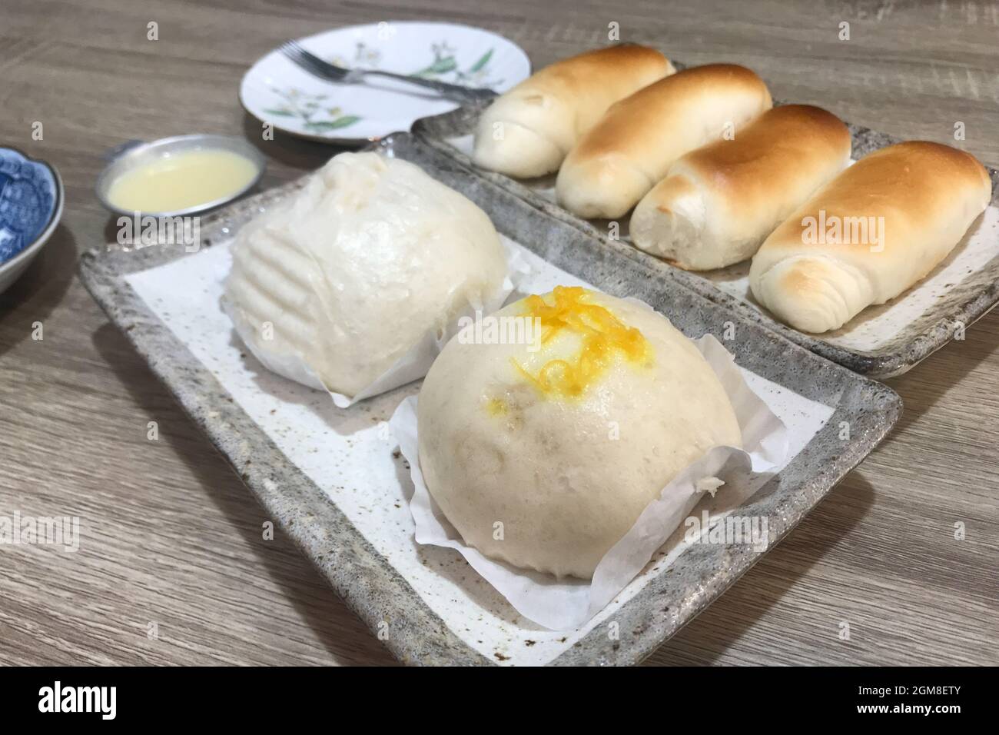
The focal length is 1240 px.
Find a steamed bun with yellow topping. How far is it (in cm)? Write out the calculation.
Position in the image: (565, 427)
Edge pixels: (433, 496), (699, 355)
Span in the image = sqrt((699 - 433)^2 + (496 - 355)^2) = 301 px
Real span: about 8.2 cm
Distance = focal length * real span / span in the image = 1240 * 8.2 / 301 = 33.8 cm
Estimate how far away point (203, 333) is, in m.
0.430
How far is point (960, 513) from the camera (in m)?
0.351
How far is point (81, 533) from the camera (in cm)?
37.3
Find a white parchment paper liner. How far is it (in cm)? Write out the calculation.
Position in the image: (648, 527)
Edge pixels: (416, 542), (785, 440)
Span in the image = sqrt((785 - 416)^2 + (542 - 440)^2) = 383 px
Real span: about 10.4 cm
Distance = focal length * real span / span in the image = 1240 * 10.4 / 383 = 33.7 cm
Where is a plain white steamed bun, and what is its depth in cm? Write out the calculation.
Position in the image: (359, 269)
Edge pixels: (235, 321), (486, 217)
Span in the image = sqrt((486 - 235)^2 + (321 - 217)^2) = 272 px
Real span: about 8.9 cm
Distance = focal length * real span / span in the image = 1240 * 8.9 / 272 = 40.6 cm
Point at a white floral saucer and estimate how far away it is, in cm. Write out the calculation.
Position in the image: (378, 95)
Edge pixels: (243, 105), (522, 51)
Span in the image = sqrt((522 - 243)^2 + (105 - 51)^2) = 284 px
Real span: about 13.5 cm
Distance = focal length * real span / span in the image = 1240 * 13.5 / 284 = 58.9 cm
